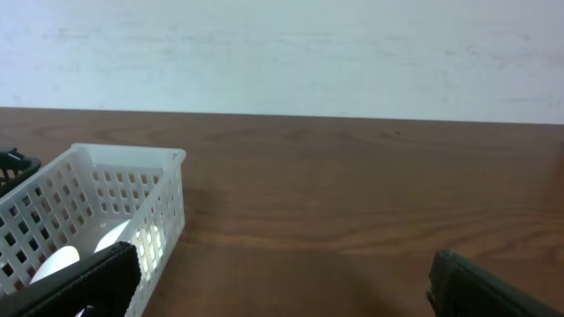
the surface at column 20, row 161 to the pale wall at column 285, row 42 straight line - 41.3 cm
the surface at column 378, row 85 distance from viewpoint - 58.5 cm
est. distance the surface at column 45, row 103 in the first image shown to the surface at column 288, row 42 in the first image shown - 49.9 cm
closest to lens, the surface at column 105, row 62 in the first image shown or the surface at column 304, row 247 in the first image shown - The surface at column 304, row 247 in the first image shown
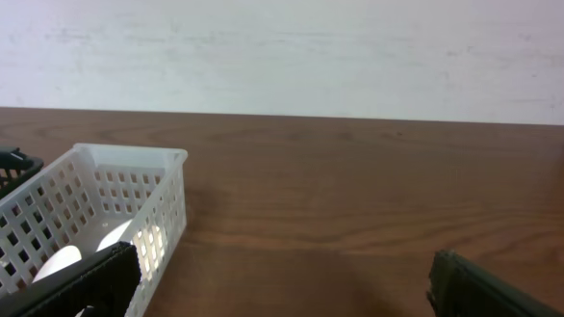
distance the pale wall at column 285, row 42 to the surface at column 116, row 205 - 37.6 cm
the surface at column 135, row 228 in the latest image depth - 22.2 cm
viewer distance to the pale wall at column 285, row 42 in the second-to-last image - 54.7 cm
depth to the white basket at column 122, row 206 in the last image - 34.6 cm
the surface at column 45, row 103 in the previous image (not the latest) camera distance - 61.9 cm
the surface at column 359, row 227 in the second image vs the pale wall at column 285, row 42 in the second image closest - The surface at column 359, row 227 in the second image
